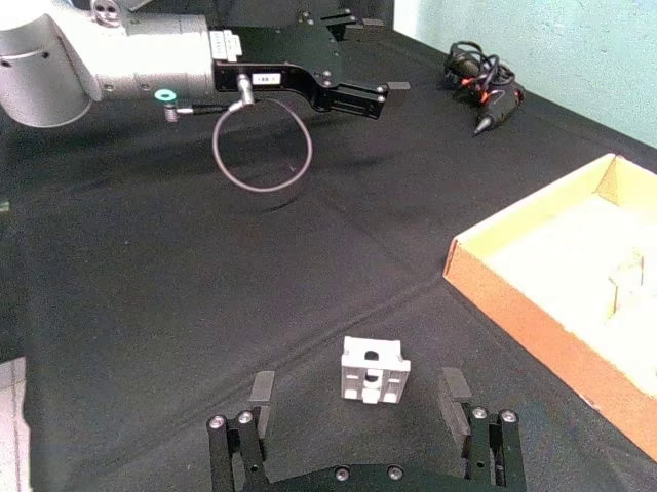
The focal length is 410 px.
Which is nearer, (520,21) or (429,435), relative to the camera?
(429,435)

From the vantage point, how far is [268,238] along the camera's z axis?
327mm

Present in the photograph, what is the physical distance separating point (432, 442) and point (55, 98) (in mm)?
317

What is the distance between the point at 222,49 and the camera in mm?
286

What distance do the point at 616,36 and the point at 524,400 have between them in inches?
28.00

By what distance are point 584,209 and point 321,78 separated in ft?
0.849

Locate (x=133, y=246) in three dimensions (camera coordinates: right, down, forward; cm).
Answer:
(-15.3, 0.0, 31.7)

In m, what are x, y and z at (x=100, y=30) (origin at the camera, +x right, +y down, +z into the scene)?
(-0.144, -0.138, 0.253)

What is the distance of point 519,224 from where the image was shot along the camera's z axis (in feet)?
1.040

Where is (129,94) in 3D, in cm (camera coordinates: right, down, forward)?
(-13.7, -10.6, 27.9)

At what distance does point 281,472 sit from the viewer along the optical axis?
0.677ft

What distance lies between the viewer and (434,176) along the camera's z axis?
39.3cm

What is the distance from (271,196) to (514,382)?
0.241m

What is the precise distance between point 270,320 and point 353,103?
17.4cm

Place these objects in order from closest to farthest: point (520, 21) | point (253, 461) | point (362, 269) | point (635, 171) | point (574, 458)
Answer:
point (253, 461), point (574, 458), point (362, 269), point (635, 171), point (520, 21)

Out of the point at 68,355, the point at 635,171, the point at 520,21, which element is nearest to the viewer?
the point at 68,355

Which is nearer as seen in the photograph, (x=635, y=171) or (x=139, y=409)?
(x=139, y=409)

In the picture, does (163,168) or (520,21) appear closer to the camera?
(163,168)

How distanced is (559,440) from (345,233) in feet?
0.652

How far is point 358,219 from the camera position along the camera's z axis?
34.5 cm

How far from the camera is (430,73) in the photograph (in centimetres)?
56.9

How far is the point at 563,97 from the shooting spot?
0.775m

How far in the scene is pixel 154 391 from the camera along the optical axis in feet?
0.771
